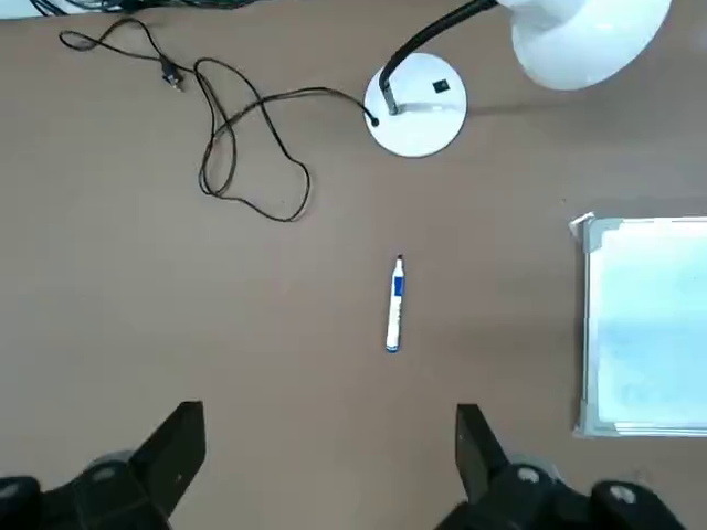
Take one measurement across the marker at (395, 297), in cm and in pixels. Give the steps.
Actual size ≈ 13.8 cm
Opposite edges: (392, 352), (399, 255)
Size in the image = √((399 − 392)² + (352 − 255)²) = 97 px
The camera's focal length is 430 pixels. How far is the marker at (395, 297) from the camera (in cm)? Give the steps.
Distance from the camera = focal length × actual size ÷ size in the image = 430 × 13.8 ÷ 97 = 61.2 cm
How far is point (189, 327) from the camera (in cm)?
64.2
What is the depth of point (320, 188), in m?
0.615
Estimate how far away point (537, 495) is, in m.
0.089
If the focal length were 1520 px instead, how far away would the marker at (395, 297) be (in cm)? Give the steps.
Distance from the camera = focal length × actual size ÷ size in the image = 1520 × 13.8 ÷ 97 = 216.2 cm
